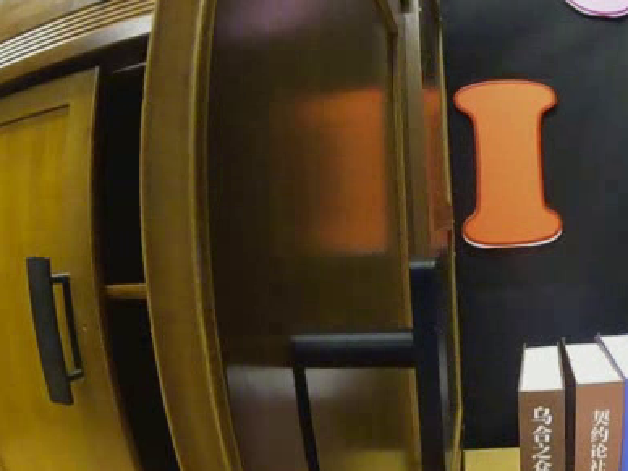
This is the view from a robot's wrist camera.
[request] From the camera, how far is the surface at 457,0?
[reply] About 82.2 cm
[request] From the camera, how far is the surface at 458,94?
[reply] About 80.0 cm
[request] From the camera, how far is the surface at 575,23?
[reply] About 76.0 cm
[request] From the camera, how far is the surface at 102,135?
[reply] About 45.8 cm
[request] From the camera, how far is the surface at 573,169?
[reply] About 75.4 cm
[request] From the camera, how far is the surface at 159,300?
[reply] About 12.8 cm
